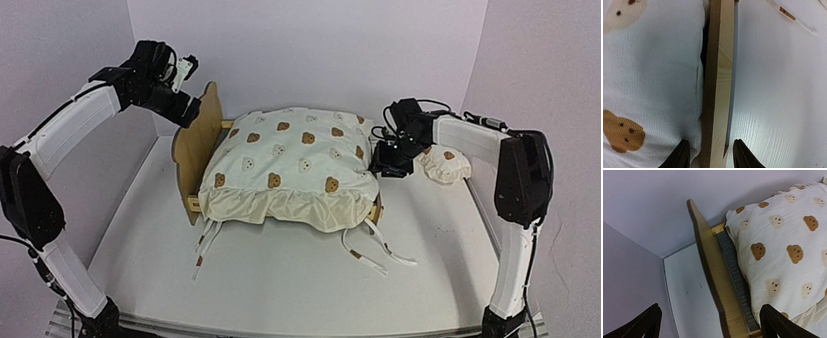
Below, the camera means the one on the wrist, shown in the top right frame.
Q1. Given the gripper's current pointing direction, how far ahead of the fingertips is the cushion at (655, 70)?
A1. Roughly 0.6 in.

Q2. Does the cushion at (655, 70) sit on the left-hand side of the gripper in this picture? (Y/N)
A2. Y.

